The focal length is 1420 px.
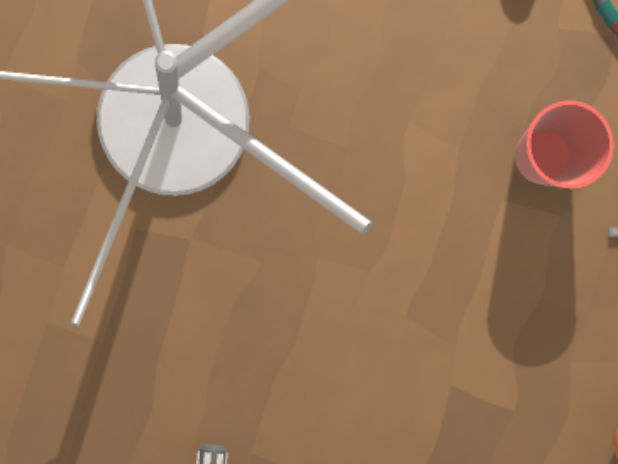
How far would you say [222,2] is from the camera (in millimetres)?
1130

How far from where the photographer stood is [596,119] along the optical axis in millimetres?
1068

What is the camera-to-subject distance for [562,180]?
1110 mm

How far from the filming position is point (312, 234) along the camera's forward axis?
1.127 m

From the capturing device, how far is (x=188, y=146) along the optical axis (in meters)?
1.108

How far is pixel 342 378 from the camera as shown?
112.3 cm

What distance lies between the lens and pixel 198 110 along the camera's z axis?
923 millimetres
